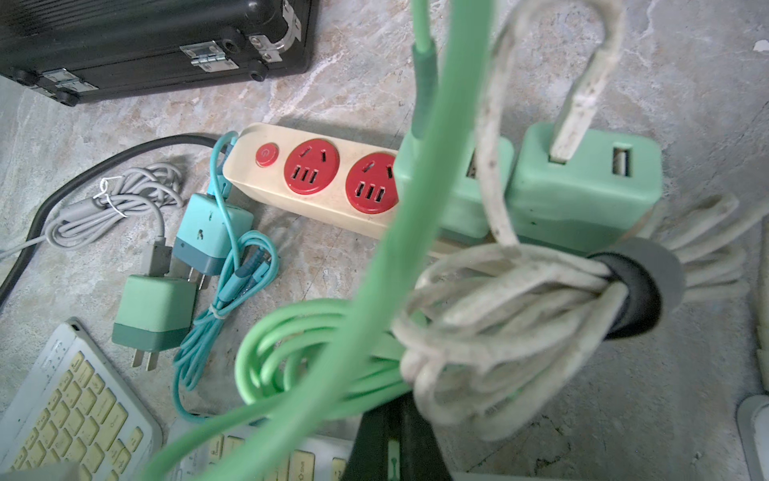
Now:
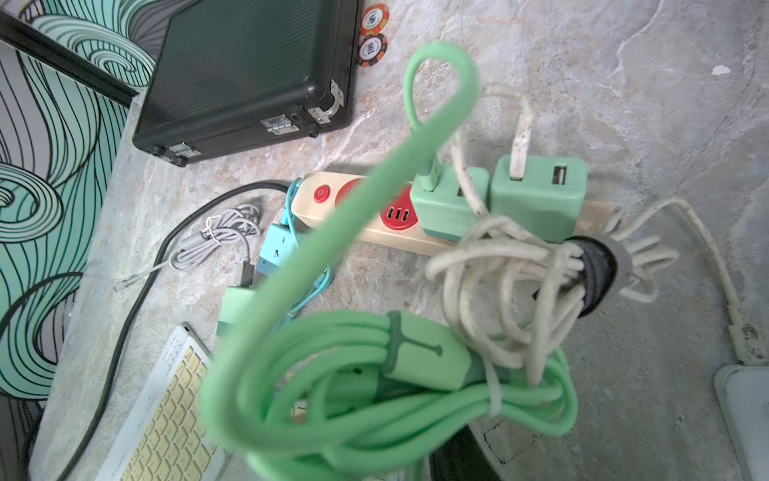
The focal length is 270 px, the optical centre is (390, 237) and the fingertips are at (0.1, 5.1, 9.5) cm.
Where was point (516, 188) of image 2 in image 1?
[557, 175]
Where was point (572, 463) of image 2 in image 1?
out of view
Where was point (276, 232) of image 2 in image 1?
[200, 205]
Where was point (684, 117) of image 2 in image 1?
[720, 98]
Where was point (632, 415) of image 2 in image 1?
[643, 451]
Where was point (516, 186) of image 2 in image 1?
[558, 173]
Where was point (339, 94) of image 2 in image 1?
[294, 22]
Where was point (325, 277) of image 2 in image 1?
[270, 268]
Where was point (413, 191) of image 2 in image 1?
[397, 163]
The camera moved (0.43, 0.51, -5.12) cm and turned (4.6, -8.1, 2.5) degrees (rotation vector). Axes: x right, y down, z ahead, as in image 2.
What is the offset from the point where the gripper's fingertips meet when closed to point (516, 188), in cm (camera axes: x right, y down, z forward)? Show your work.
Match in image 1: (557, 175)
Lens distortion: small
Corrected for the turn = (557, 175) rotated by (-4.6, 8.1, -2.5) degrees = (609, 184)
Shift in x = 609 - 516 = 93 px
Pixels from centre = 609 - 390 = 219 px
Depth = (focal length · move right - pixels from centre · move ahead) / shift = (270 · 0.43 - 219 · (-5.12)) / 93 = (116.1 - (-1121.28)) / 93 = 1237.38 / 93 = 13.3 cm
Right of the camera ≈ 6.1 cm
Down from the camera ≈ -2.3 cm
From the fingertips = (right, down, depth) - fingertips = (6.1, -2.3, 13.3) - (0.1, 5.1, 9.5) = (6.0, -7.4, 3.8) cm
Between the fingers? no
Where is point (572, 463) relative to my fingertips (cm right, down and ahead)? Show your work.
Match in image 1: out of view, so can't triangulate
Depth ≈ 15.8 cm
Right of the camera ≈ 10.6 cm
Down from the camera ≈ 12.3 cm
From the fingertips = (right, down, depth) - fingertips = (10.6, 12.3, 15.8) - (0.1, 5.1, 9.5) = (10.5, 7.2, 6.3) cm
Between the fingers? no
